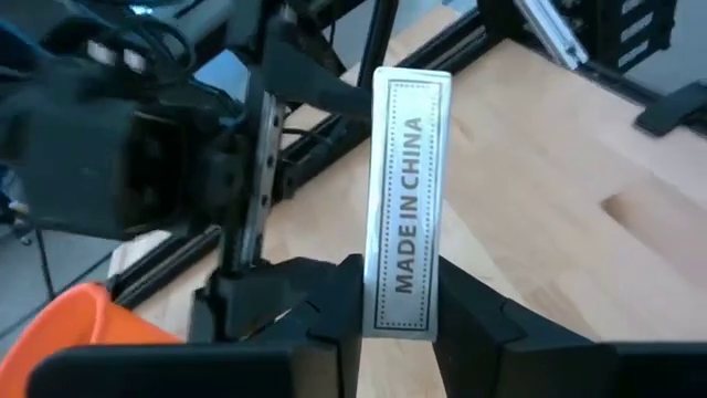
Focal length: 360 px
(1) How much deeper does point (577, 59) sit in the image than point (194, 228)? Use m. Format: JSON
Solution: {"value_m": 0.21}
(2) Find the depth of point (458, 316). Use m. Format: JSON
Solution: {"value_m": 0.07}
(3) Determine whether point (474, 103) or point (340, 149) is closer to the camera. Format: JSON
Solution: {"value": "point (474, 103)"}
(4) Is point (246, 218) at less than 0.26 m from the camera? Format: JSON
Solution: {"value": true}
